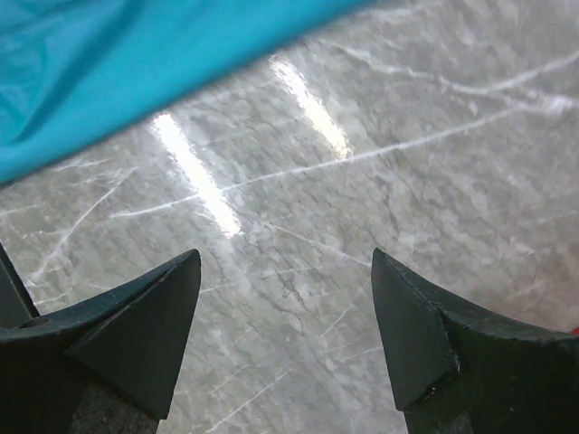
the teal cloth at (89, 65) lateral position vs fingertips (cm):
17.5 to the left
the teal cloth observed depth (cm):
30.4
